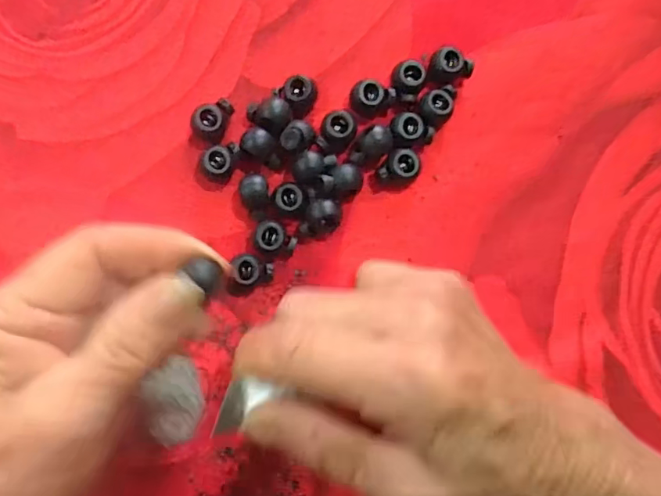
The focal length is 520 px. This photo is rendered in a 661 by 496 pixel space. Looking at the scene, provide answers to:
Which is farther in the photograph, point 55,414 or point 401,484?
point 401,484

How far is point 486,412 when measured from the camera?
15.4 centimetres

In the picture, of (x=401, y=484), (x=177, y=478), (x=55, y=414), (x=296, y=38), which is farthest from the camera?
(x=296, y=38)

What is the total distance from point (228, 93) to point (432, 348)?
0.477 ft

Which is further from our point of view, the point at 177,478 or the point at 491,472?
the point at 177,478

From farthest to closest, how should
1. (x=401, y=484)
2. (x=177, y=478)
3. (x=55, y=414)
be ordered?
1. (x=177, y=478)
2. (x=401, y=484)
3. (x=55, y=414)

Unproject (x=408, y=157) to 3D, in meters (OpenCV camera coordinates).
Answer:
(0.033, -0.039, 0.225)

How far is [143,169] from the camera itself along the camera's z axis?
0.22 m

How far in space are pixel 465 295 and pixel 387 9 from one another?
135mm

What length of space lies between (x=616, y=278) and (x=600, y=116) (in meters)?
0.08

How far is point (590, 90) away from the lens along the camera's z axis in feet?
0.83

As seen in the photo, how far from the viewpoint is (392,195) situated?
232mm

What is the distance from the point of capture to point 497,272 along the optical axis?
0.24 m

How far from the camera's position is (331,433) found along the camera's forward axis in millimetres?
165

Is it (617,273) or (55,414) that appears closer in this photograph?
(55,414)

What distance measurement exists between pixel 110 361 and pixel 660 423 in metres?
0.23

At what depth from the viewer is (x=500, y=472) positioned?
0.16 m

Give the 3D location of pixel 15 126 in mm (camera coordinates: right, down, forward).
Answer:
(-134, -52, 209)

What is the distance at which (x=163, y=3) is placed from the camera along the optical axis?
0.738 ft

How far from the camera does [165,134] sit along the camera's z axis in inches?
8.74

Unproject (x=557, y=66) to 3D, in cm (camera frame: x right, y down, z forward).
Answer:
(10.6, -8.5, 25.2)

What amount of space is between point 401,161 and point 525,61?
8.2cm

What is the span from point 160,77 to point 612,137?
0.690 feet
